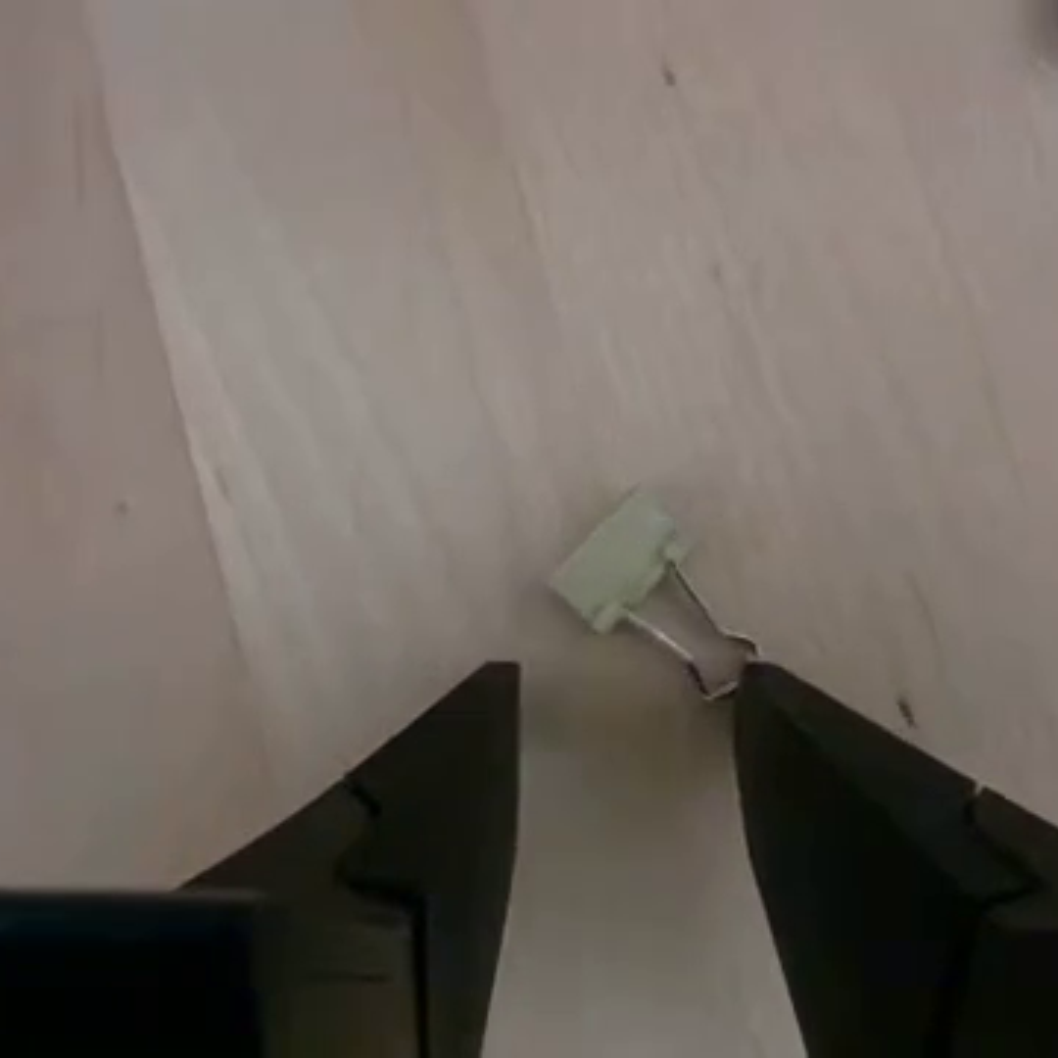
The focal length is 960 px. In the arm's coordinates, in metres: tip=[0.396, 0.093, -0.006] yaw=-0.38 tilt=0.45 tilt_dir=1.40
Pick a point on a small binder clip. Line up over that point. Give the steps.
Small binder clip: at (636, 548)
Spot straight below the gripper: (631, 703)
Gap right in the image ≈ 0.000 m
Gap up in the image ≈ 0.018 m
Image right, in the arm's axes = (cos(yaw), sin(yaw)) = (cos(-0.38), sin(-0.38)) = (0.929, -0.371)
Image up, in the arm's axes = (-sin(yaw), cos(yaw)) = (0.371, 0.929)
Move = gap right × image right + gap up × image up = 0.000 × (0.929, -0.371) + 0.018 × (0.371, 0.929) = (0.007, 0.017) m
Target = tip + move = (0.396, 0.093) + (0.007, 0.017) = (0.403, 0.110) m
Length of the move = √(0.007² + 0.017²) = 0.018 m
Lined up already (within 0.02 m)? 0.018 < 0.02, so yes
